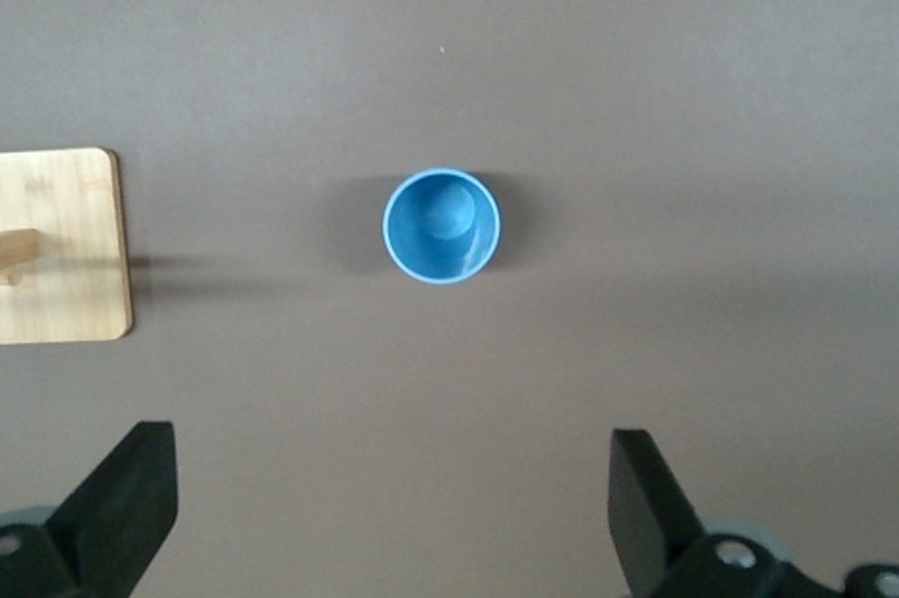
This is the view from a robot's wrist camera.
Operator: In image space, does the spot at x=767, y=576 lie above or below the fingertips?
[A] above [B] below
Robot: B
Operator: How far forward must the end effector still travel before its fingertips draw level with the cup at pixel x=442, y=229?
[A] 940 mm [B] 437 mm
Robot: B
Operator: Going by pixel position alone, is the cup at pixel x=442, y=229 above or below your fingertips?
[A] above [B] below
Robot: A
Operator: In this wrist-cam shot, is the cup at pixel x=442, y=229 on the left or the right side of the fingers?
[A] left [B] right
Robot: B
